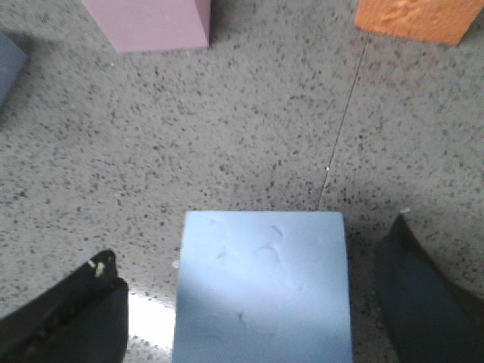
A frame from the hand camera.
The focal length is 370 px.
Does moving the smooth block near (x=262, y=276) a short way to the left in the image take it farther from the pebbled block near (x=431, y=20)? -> Yes
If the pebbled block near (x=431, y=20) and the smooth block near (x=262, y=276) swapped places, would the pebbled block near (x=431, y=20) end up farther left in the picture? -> Yes
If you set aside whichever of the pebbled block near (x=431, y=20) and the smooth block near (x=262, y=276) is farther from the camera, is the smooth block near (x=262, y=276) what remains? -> Yes
